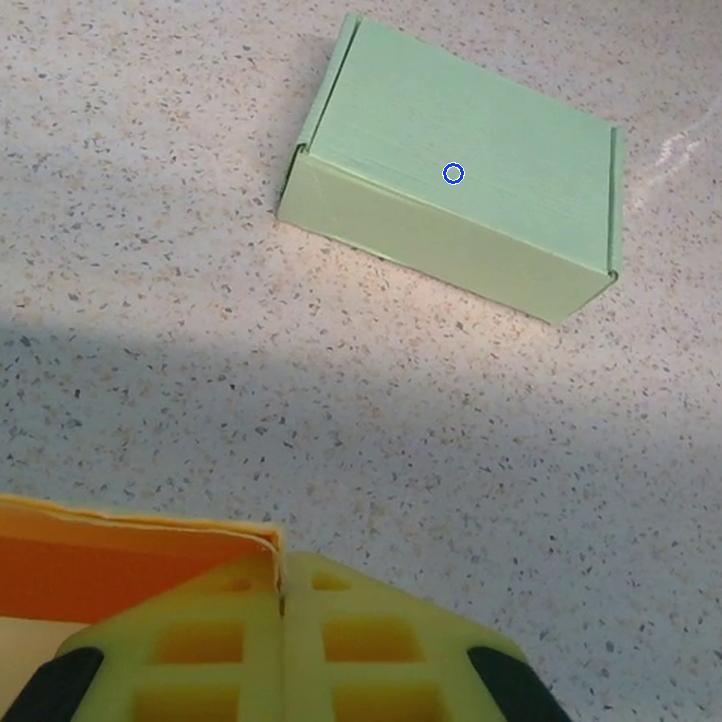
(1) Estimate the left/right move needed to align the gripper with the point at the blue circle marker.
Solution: It's 8 centimeters to the right.
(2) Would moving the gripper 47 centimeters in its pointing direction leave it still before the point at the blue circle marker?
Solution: no
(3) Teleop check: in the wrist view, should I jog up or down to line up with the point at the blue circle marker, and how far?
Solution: 3 centimeters up in the wrist view.
